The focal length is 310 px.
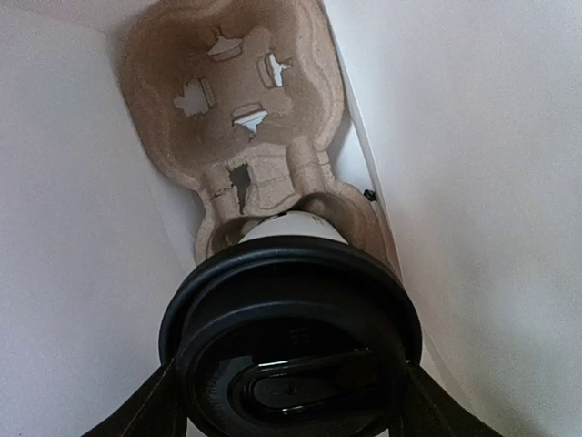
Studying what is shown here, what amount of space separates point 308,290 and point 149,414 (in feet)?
0.17

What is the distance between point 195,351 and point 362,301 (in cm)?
4.5

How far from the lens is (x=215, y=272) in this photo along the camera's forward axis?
84mm

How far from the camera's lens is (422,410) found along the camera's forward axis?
0.207 feet

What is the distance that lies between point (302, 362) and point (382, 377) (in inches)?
0.85

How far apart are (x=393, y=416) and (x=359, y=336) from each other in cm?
3.0

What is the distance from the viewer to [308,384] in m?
0.07

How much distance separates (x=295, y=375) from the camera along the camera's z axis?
74 millimetres

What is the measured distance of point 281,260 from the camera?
82 millimetres

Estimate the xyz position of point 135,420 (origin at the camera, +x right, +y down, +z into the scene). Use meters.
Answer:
(-0.034, 0.046, 0.056)

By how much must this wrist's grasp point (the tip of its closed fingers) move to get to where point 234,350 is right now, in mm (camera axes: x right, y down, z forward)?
(-14, -18, -20)

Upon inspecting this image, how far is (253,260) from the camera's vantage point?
0.08 metres

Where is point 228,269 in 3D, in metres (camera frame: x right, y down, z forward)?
(-0.015, 0.014, 0.083)

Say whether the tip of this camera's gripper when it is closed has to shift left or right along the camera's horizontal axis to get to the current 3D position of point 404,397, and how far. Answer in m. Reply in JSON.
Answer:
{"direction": "right", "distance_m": 0.032}

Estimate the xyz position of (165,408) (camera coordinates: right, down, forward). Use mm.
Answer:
(-32, 52, 70)

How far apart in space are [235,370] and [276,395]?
0.01 m

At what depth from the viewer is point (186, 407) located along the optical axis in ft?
0.25

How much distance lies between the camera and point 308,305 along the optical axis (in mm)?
70

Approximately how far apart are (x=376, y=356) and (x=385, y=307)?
0.055 feet

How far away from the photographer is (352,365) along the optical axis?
7.4 cm

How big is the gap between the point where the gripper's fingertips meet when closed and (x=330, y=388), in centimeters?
2.2
